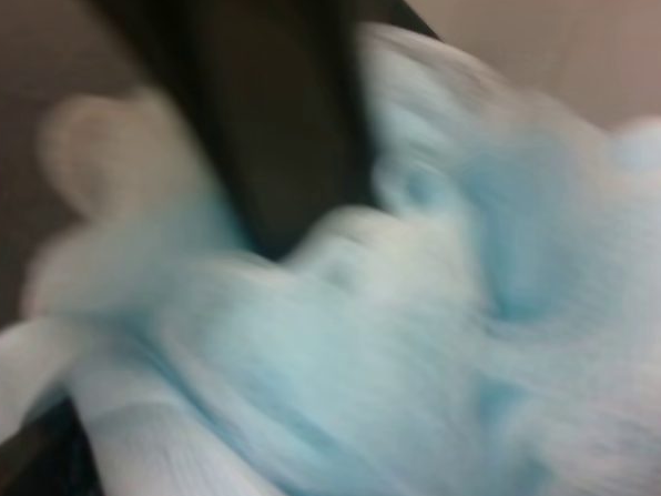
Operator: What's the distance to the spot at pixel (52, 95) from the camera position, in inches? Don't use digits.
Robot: twenty-one inches
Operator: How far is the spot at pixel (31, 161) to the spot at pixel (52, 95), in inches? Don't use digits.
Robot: three inches
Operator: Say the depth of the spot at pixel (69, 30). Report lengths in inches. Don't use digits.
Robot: twenty-three inches
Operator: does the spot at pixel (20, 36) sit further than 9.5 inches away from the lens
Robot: yes
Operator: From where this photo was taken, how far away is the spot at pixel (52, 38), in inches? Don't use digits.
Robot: twenty-two inches
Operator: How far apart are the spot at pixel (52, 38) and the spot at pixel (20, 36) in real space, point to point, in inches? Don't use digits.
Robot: one inch
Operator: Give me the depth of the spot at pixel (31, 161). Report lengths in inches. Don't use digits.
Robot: nineteen inches
